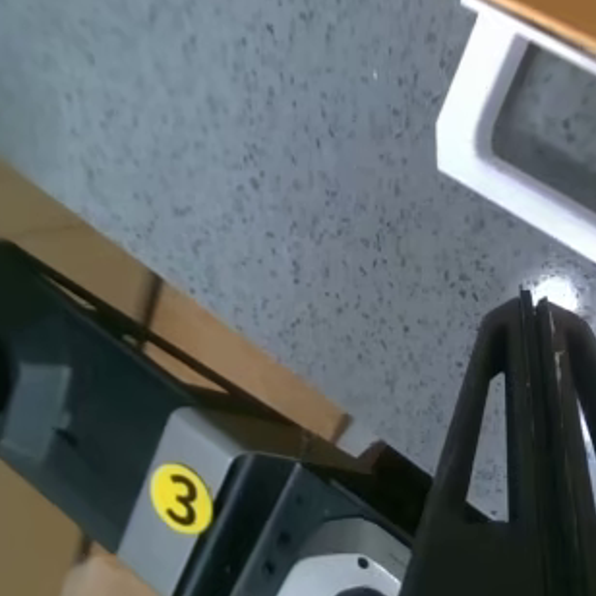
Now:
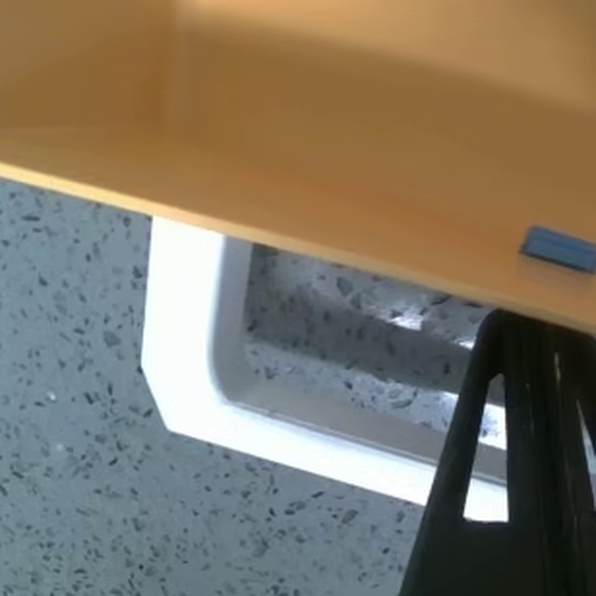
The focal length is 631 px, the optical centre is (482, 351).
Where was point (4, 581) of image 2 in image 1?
[294, 217]
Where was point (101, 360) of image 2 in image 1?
[418, 53]
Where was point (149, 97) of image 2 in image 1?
out of view
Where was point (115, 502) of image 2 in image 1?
[389, 168]
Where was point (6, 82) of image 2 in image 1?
out of view
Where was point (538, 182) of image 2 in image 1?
out of view
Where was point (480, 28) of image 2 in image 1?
out of view
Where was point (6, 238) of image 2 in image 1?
out of view
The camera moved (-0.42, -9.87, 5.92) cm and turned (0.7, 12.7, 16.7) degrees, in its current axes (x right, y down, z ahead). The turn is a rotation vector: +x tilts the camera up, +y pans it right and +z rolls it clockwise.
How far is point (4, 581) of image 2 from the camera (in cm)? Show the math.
Same point in image 1: (294, 217)
Lens distortion: too large to triangulate
Estimated depth ≈ 20.7 cm
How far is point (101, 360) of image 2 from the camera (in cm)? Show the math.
Same point in image 1: (418, 53)
Lens distortion: small
Corrected for the turn = (418, 53) rotated by (-0.7, -12.7, -16.7) degrees = (185, 97)
Disparity in y = 97 − 360 = -263 px
Pixels from centre = 97 − 351 = -254 px
Depth = (focal length × move down − pixels from centre × move ahead) / disparity = (631 × (-9.87) − (-254) × 5.92) / (-263) = (-6227.97 − (-1503.68)) / (-263) = -4724.29 / (-263) = 18.0 cm
